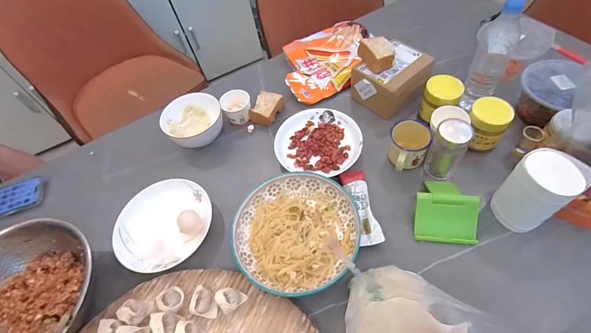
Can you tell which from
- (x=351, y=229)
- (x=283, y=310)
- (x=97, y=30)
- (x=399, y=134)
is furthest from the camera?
(x=97, y=30)

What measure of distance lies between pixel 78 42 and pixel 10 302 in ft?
4.541

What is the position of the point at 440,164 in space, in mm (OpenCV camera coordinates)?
(274, -4, 582)

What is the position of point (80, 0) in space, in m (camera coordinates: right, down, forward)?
(-0.977, -0.755, 1.442)

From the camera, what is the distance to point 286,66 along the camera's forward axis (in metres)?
0.822

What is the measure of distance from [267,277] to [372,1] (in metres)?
1.092

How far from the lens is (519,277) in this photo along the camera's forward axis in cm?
47.6

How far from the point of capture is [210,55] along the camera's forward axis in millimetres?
1870

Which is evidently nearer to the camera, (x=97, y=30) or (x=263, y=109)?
(x=263, y=109)

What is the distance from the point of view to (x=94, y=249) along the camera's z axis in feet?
1.897

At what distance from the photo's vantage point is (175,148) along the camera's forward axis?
71.2cm

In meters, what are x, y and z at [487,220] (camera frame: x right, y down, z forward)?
(0.338, 0.095, 0.540)

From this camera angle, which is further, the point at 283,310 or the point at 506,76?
the point at 506,76

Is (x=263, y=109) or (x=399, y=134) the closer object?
(x=399, y=134)

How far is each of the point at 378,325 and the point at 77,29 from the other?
69.01 inches

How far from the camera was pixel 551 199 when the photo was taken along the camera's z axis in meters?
0.431

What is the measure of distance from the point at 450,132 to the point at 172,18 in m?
1.591

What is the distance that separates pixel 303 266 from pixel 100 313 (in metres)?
0.324

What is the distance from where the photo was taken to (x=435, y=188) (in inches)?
21.34

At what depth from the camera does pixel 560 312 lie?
0.453 meters

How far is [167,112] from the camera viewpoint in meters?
0.695

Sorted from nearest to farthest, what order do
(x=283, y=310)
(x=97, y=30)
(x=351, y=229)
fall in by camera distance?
1. (x=283, y=310)
2. (x=351, y=229)
3. (x=97, y=30)

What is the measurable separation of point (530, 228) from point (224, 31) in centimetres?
179.1
